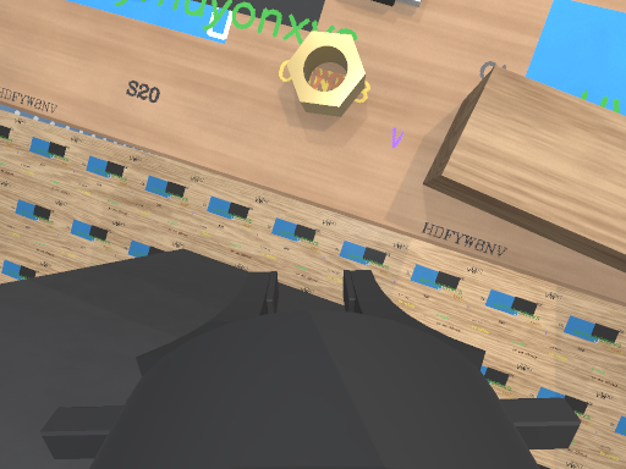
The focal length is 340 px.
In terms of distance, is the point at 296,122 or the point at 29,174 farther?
the point at 29,174

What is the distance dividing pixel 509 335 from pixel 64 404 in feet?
3.312

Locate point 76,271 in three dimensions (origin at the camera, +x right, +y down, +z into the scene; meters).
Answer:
(-0.454, 0.072, 0.650)

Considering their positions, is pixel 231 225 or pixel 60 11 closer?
pixel 60 11

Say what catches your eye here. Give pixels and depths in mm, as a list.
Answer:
- nut (319, 55): 163 mm
- block (539, 164): 125 mm

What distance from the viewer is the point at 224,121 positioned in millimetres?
181

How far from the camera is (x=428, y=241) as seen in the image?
17.2 cm

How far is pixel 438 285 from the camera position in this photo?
966mm

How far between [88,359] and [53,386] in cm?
5.9

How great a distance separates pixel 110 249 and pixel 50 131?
434 millimetres

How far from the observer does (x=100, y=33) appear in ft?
0.617

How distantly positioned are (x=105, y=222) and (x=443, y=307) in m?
1.079

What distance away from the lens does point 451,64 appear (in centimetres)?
16.4

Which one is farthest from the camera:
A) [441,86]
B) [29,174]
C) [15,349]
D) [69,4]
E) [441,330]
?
[29,174]

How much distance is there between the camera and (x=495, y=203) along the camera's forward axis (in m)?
0.136

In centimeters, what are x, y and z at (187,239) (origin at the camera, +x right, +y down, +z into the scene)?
(-39.3, 1.7, 106.2)

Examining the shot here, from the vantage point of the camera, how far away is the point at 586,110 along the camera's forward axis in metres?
0.122

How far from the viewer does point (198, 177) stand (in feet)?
3.429
